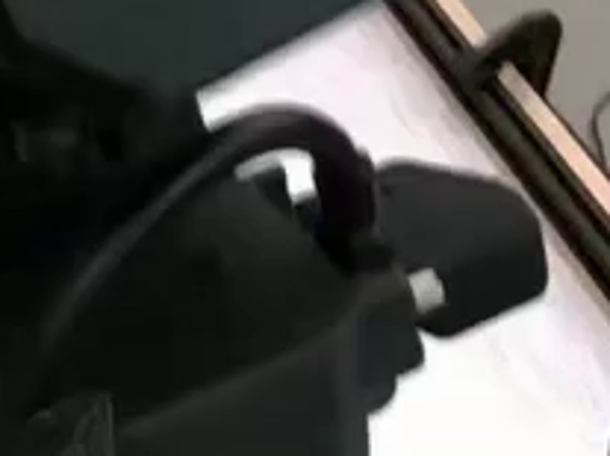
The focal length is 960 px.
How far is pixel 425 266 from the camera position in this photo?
206mm

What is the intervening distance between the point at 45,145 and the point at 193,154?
0.025m

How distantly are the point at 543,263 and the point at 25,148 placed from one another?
0.398ft

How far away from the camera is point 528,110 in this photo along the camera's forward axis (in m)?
0.593

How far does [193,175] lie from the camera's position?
0.157 metres

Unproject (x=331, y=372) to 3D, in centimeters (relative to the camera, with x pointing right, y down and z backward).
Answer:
(0.4, 2.1, -13.9)

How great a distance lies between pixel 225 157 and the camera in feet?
0.517

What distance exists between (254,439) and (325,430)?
0.012 metres

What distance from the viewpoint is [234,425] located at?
0.135m

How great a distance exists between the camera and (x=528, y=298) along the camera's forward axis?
0.223 metres

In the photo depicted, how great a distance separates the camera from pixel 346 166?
0.159 metres

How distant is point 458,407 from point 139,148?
0.344 meters

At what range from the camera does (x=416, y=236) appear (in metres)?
0.212

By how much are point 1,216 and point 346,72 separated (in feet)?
1.628

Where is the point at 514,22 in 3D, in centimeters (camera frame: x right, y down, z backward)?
(12.8, -12.6, -60.5)

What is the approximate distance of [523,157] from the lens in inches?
22.82

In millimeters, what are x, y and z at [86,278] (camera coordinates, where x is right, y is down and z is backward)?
(-33, 8, -142)
